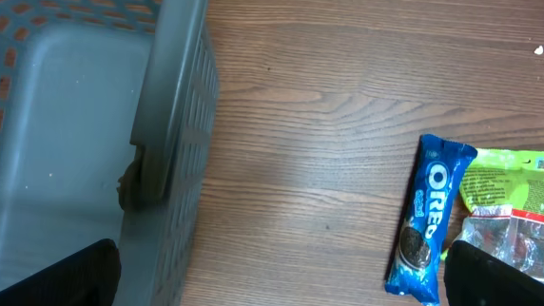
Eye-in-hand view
For the fingers to line up with the green packet near (514, 180), the hand should shift 28.0 centimetres to the right.
Relative to the end effector, the Oreo pack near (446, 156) falls on the right.
The approach depth from the fingertips to the green packet near (514, 180) is about 23.8 centimetres.
Horizontally, the basket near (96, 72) is offset from the gripper to the left.
